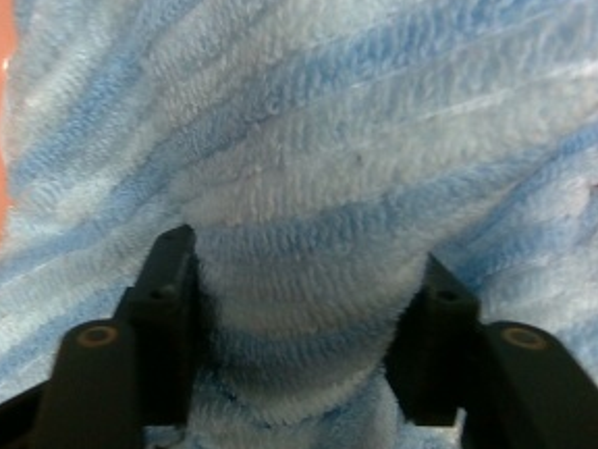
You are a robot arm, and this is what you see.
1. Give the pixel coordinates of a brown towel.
no brown towel visible
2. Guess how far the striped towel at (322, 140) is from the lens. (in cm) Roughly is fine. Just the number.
8
